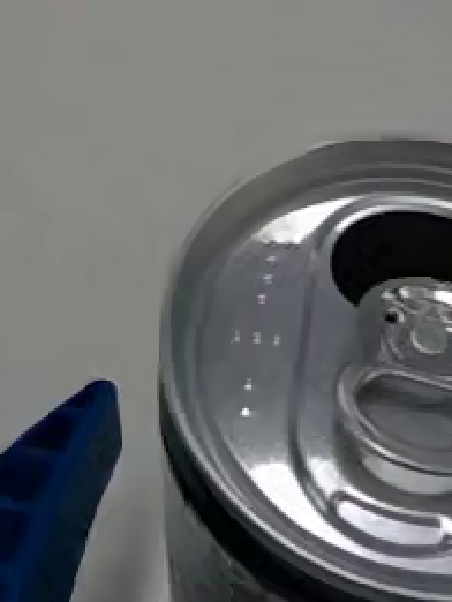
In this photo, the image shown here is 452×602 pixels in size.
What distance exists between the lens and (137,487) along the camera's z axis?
0.193 metres

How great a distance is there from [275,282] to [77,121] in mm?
170

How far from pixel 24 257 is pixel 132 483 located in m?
0.064

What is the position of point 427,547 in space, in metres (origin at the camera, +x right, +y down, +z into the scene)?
(0.018, 0.022, 0.084)

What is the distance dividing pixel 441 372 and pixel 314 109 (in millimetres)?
178

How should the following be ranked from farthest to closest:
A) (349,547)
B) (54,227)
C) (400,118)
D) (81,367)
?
(400,118) → (54,227) → (81,367) → (349,547)

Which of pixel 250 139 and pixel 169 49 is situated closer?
pixel 250 139

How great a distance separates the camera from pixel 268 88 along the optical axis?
10.30 inches

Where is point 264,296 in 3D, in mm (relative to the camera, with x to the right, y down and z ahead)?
(4, -1, 96)

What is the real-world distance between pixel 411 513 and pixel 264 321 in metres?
0.024

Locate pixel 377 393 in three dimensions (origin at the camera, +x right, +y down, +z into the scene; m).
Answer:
(0.015, 0.009, 0.090)

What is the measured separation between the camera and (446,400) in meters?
0.089

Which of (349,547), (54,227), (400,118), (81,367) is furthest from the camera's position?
(400,118)

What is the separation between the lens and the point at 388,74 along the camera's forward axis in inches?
10.48

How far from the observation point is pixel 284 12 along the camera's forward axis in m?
0.283

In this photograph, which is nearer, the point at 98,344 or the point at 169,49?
the point at 98,344

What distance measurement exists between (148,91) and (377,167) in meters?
0.167

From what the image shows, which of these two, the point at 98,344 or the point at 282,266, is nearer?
the point at 282,266

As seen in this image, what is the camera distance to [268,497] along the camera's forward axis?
0.280 ft

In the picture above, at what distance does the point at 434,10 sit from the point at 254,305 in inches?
8.77

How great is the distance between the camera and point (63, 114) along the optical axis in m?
0.254

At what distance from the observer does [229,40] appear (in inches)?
10.79

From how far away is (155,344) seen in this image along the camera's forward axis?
212mm
